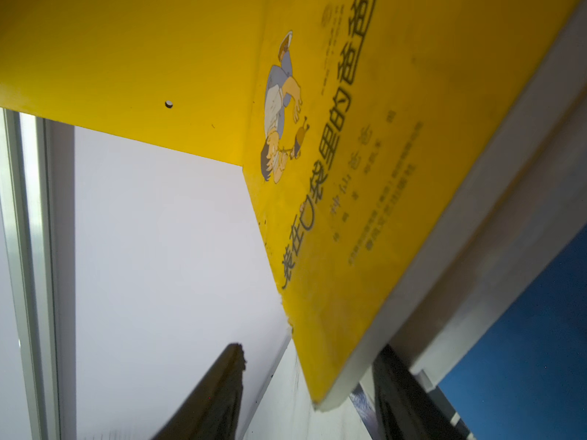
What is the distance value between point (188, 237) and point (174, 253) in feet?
0.105

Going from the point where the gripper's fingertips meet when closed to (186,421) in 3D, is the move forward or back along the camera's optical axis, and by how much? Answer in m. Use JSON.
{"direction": "back", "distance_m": 0.033}

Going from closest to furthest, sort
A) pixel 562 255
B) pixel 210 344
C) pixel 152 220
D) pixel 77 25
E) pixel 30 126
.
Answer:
pixel 562 255, pixel 77 25, pixel 30 126, pixel 152 220, pixel 210 344

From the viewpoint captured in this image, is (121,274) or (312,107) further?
(121,274)

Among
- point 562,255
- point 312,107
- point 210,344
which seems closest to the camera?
point 562,255

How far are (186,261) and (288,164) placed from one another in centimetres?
30.9

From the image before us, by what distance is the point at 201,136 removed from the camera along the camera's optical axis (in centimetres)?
23.2

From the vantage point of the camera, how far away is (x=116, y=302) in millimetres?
379

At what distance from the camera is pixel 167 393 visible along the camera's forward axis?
21.11 inches

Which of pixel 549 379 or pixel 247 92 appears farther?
pixel 247 92

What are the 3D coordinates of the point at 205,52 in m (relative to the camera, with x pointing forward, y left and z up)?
(0.198, 0.070, 0.126)

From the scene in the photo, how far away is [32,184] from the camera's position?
0.248 meters

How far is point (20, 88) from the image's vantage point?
7.05 inches

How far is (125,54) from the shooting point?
185 mm

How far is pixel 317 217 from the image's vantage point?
0.098m

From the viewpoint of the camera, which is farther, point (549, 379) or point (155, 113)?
point (155, 113)

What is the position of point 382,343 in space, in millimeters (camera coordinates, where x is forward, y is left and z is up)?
(73, -26, -34)

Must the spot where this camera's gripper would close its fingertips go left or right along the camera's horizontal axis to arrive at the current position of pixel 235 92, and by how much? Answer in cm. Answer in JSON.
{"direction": "left", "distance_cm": 5.5}

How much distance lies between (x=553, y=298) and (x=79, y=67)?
0.960ft

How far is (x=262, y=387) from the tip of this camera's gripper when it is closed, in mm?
658

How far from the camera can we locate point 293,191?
12.1 cm

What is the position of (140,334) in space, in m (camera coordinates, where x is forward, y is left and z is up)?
(0.428, 0.253, -0.178)

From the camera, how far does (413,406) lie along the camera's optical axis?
0.061 meters

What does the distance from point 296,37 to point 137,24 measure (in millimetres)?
123

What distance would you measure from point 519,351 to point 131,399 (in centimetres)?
64.2

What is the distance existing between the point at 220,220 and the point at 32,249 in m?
0.196

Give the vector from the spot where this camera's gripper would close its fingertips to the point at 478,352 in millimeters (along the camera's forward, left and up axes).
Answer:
(5, -74, -4)
